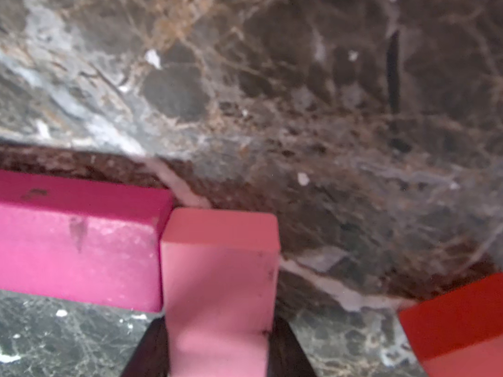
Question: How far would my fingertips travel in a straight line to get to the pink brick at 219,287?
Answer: 1.0 inches

